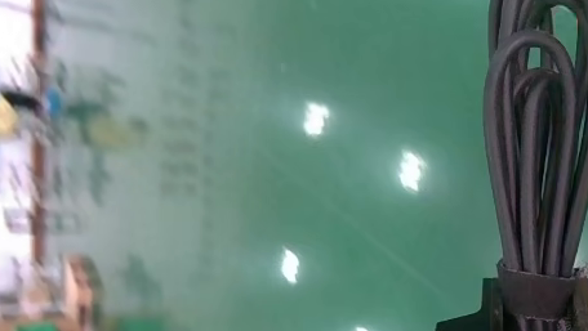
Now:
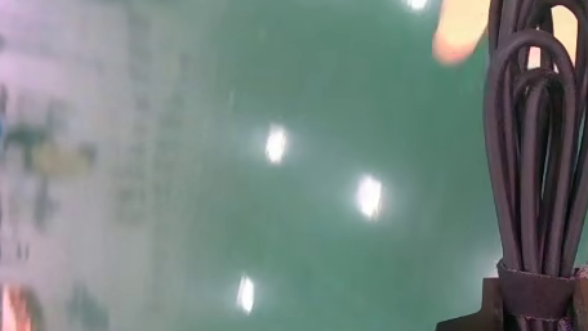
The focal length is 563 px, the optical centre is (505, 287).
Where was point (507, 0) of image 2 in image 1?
on the gripper
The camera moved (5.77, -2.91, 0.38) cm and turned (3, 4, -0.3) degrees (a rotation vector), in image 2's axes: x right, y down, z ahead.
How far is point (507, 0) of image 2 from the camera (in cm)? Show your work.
In image 1: it moves with the camera, so can't triangulate
Depth by eye ≈ 14.2 cm
